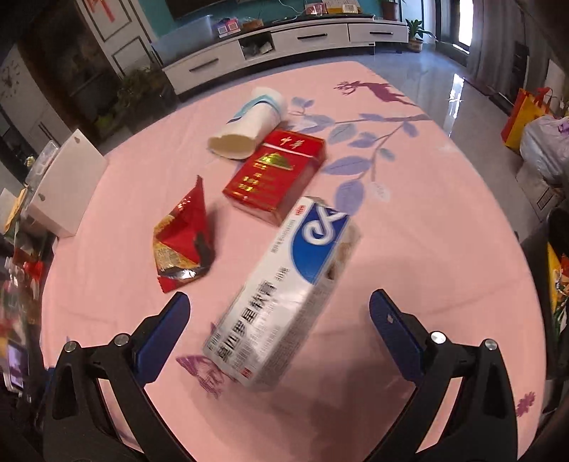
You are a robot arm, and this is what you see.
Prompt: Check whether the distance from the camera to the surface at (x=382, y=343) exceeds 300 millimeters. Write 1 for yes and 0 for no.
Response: 0

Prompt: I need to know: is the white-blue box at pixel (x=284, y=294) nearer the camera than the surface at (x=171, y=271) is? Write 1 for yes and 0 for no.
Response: 1

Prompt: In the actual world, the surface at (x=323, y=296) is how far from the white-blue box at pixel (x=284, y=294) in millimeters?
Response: 27

